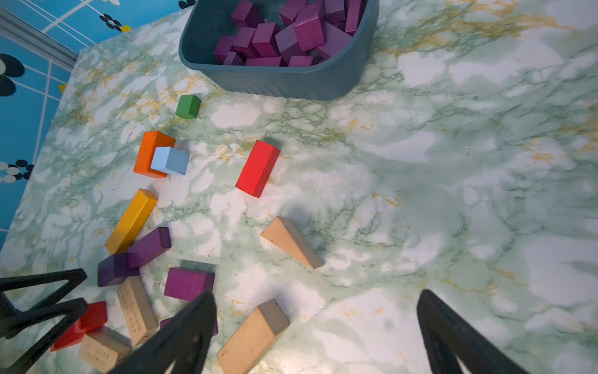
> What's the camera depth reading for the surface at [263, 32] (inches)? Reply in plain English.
By my estimate, the surface at [263, 32] is 10.7 inches from the camera.
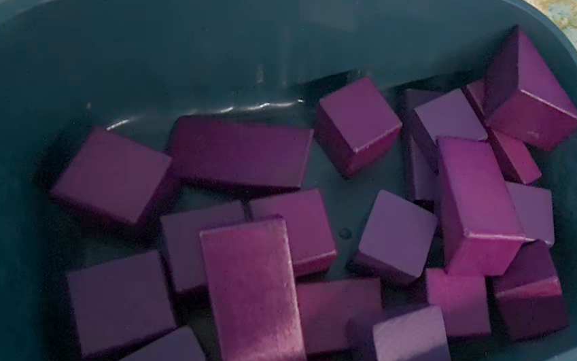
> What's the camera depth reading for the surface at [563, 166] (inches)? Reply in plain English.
By my estimate, the surface at [563, 166] is 8.4 inches from the camera.
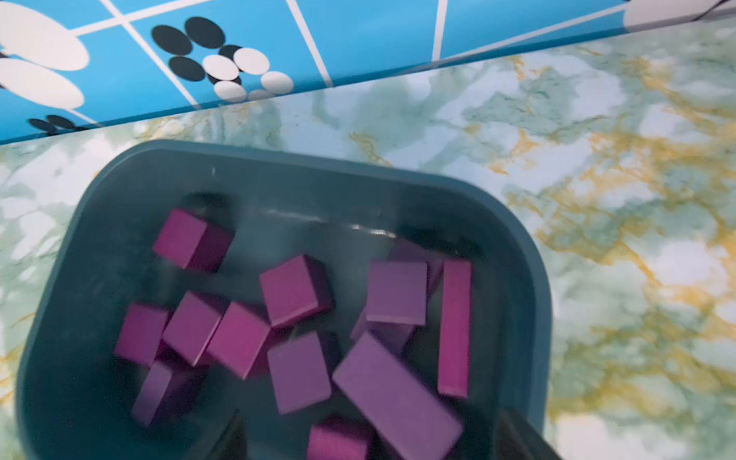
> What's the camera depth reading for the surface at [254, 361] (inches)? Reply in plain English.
By my estimate, the surface at [254, 361] is 7.3 inches from the camera.
